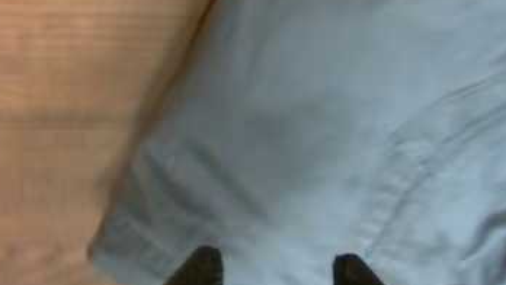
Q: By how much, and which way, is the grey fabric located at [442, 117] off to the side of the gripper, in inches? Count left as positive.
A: -3.7
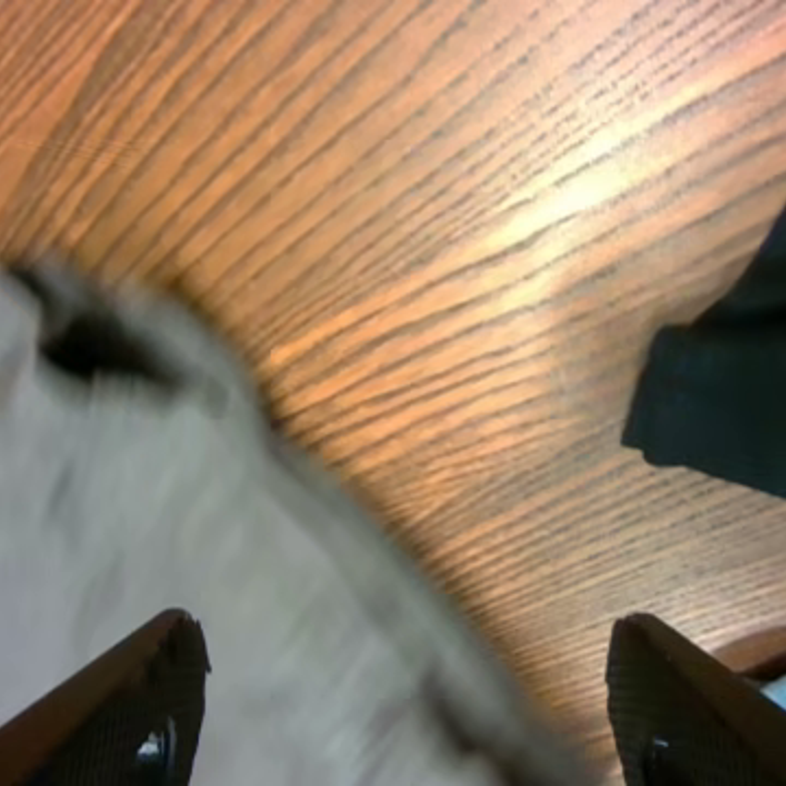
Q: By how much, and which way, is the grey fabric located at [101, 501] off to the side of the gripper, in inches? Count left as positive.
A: +5.0
